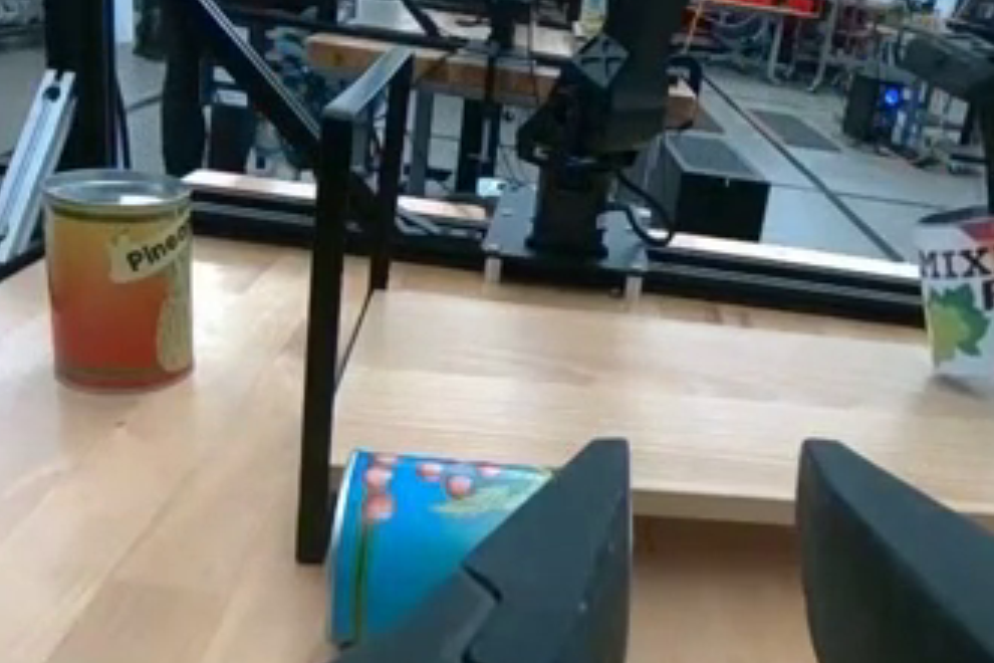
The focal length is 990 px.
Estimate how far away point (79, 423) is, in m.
0.46
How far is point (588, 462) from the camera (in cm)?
9.8
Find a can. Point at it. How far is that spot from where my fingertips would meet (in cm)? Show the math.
Where the fingertips would meet: at (733, 504), depth ≈ 10.9 cm
Can: at (112, 209), depth ≈ 45.7 cm
Forward = object depth - fingertip depth = 45.7 - 10.9 = 34.8 cm
Right of the fingertips ≈ -25.5 cm
Down from the fingertips ≈ -7.8 cm
Total distance = sqrt(forward^2 + right^2 + down^2) = sqrt(34.8^2 + (-25.5)^2 + (-7.8)^2) = 43.8 cm
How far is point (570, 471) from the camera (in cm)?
9.5
